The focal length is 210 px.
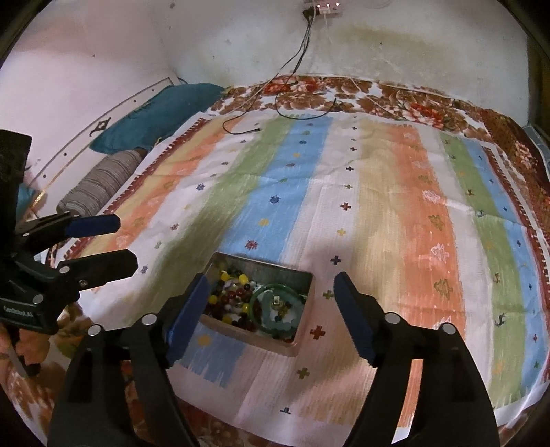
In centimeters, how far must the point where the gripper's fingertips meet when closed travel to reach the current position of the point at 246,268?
16.4

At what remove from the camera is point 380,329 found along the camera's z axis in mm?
69

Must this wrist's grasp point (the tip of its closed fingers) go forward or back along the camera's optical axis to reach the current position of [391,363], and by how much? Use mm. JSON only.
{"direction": "back", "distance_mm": 79}

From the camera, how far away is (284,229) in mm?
371

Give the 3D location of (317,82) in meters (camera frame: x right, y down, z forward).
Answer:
(0.201, -0.672, 0.818)

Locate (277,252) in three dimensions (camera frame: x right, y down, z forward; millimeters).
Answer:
(5, 44, 344)

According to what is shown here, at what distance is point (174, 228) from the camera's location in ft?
1.351

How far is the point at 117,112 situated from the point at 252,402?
1.267m

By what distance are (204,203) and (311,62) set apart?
0.858 metres

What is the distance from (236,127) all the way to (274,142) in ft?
0.691

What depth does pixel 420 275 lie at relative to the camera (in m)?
0.265

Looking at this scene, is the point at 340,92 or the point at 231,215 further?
the point at 340,92

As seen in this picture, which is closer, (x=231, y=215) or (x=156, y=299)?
(x=156, y=299)

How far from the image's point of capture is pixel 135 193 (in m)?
0.553

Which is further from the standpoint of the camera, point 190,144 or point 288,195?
point 190,144

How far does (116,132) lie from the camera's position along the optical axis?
0.716 metres

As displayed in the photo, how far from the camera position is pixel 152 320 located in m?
0.070

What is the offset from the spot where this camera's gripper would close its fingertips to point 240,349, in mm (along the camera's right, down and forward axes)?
(-45, 126, 112)

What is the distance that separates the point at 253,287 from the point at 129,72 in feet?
4.317

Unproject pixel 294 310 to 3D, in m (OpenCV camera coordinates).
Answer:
(0.027, 0.116, 0.272)

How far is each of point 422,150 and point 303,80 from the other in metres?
0.674

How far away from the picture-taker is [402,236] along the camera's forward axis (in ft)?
1.036

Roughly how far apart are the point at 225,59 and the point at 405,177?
1084 millimetres

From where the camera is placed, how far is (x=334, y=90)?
0.775 metres

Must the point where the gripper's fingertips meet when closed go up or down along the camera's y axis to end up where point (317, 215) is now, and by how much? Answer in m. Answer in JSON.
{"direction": "up", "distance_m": 0.054}

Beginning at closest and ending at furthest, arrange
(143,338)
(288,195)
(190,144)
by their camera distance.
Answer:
(143,338) < (288,195) < (190,144)

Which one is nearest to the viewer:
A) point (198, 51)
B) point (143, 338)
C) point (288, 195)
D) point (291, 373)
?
point (143, 338)
